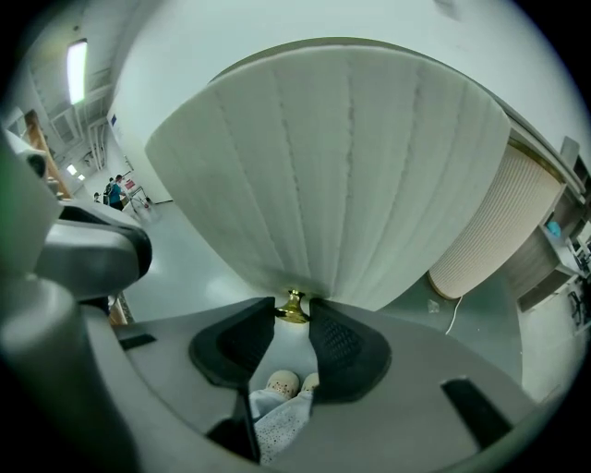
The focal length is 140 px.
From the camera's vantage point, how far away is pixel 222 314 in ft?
0.221

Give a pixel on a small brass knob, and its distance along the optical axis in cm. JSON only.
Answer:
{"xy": [293, 313], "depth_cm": 10.2}

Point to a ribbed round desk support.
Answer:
[500, 231]
